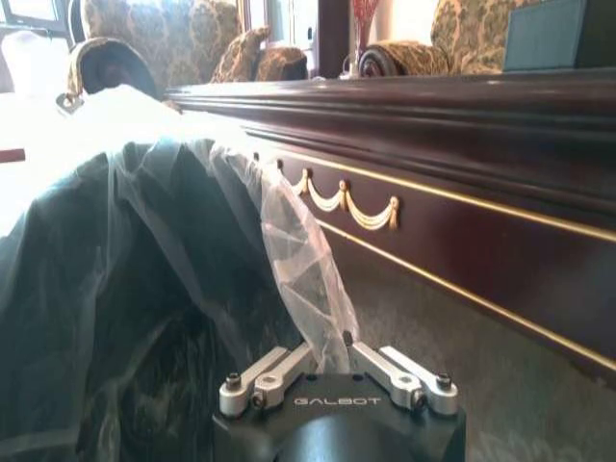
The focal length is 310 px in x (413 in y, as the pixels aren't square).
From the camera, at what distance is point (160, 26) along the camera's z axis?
1962mm

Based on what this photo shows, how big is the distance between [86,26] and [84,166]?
2.155 m

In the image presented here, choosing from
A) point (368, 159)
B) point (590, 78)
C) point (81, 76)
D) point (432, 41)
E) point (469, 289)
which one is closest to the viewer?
point (590, 78)

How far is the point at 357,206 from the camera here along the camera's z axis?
21.24 inches

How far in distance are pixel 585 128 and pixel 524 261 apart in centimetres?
12.0

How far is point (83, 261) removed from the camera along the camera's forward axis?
18.2 centimetres

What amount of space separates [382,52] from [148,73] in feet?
4.204

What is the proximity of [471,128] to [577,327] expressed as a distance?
0.194 metres

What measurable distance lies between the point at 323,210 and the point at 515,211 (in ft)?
1.092

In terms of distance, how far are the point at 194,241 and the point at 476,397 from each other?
2.324ft

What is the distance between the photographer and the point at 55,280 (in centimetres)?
17.4

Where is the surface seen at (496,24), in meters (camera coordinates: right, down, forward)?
(1.097, -0.945, 1.847)

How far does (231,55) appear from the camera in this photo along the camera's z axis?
1.971 m

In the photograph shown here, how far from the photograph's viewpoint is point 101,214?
0.182m

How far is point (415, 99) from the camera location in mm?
382

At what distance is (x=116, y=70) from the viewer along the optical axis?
140.5 cm

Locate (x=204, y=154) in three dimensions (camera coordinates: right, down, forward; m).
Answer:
(-0.068, -0.040, 0.201)

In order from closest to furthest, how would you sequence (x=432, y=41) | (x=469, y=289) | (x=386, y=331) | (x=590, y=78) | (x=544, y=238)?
(x=590, y=78) < (x=544, y=238) < (x=469, y=289) < (x=386, y=331) < (x=432, y=41)

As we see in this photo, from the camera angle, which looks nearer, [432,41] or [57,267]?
[57,267]

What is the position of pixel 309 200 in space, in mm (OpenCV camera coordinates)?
(-2, -57, 645)

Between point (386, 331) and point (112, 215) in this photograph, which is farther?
point (386, 331)

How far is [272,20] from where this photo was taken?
371.3cm

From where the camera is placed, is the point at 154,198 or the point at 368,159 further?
the point at 368,159
